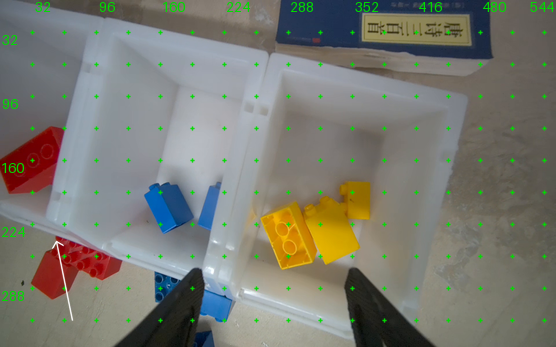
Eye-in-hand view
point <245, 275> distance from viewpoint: 172 mm
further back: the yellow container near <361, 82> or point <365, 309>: The yellow container near <361, 82>
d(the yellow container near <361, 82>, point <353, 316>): 117 mm
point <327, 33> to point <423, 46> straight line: 85 mm
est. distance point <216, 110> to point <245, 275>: 155 mm
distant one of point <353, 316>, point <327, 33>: Point <327, 33>
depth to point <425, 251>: 115 mm
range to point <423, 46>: 172 mm
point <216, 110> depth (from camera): 209 mm
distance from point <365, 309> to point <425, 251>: 65 mm
